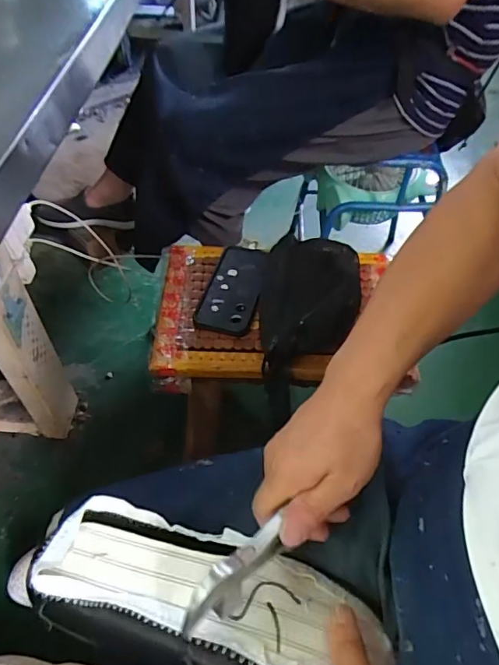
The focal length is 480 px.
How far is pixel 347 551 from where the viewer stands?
38.4 cm

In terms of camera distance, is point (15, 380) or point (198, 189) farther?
point (198, 189)

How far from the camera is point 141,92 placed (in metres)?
1.040

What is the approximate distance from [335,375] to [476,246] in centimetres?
14.4

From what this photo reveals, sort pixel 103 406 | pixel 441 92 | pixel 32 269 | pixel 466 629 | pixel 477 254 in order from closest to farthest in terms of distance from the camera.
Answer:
pixel 466 629 < pixel 477 254 < pixel 32 269 < pixel 441 92 < pixel 103 406

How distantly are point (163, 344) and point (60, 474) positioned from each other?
1.849ft

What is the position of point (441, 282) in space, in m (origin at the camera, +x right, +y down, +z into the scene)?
(0.148, -0.038, 0.370)

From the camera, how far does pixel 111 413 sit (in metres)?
1.132

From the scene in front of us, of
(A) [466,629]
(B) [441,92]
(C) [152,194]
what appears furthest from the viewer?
(C) [152,194]

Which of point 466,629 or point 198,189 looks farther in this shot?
point 198,189

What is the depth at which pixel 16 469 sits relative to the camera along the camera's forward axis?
3.398 ft

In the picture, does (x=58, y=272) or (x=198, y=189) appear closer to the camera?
(x=198, y=189)

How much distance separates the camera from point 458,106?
91.0cm

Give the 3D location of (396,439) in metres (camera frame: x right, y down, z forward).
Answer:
(0.138, 0.101, 0.451)

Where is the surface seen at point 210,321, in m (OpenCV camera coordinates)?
(-0.054, -0.015, 0.671)

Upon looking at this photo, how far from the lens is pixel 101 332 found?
4.173 ft

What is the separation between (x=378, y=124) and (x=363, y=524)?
74.1 centimetres

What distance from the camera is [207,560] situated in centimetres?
35.8

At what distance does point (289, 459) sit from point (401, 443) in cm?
15.6

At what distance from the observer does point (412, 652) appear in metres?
0.303

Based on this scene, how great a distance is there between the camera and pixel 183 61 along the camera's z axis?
1.093 metres

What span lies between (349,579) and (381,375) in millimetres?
170

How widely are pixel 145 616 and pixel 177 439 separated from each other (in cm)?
81.5
